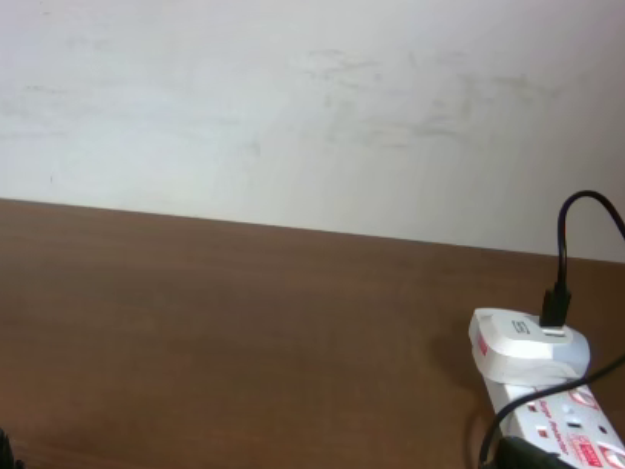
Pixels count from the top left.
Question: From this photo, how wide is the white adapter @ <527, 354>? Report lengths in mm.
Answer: 50 mm

